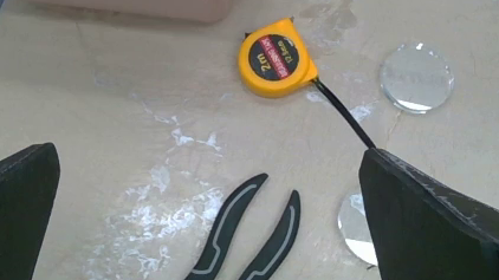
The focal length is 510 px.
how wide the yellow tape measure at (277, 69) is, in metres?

0.057 m

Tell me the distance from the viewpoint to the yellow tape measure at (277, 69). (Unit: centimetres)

40.8 cm

